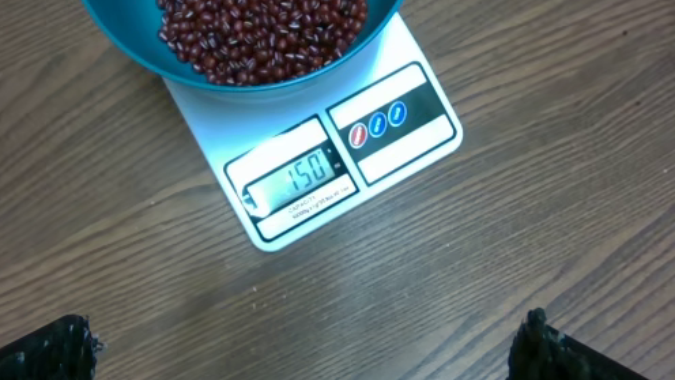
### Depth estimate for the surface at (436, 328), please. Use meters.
around 0.289 meters

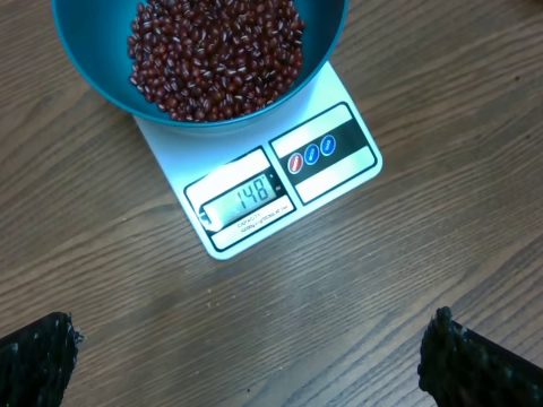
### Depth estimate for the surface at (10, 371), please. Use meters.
around 0.069 meters

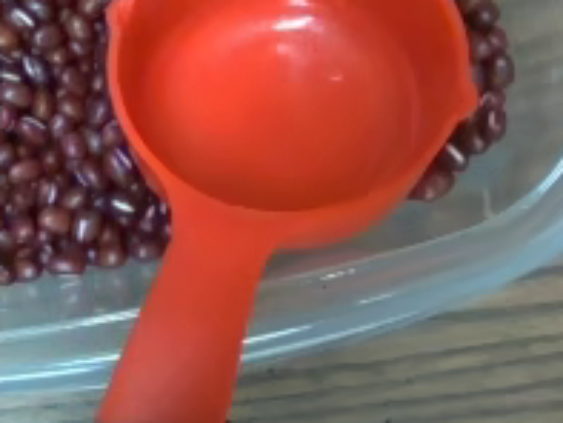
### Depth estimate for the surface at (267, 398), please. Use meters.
around 0.230 meters

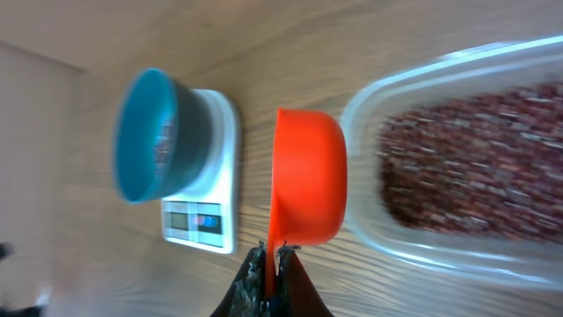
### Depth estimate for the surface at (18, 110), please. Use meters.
around 0.852 meters

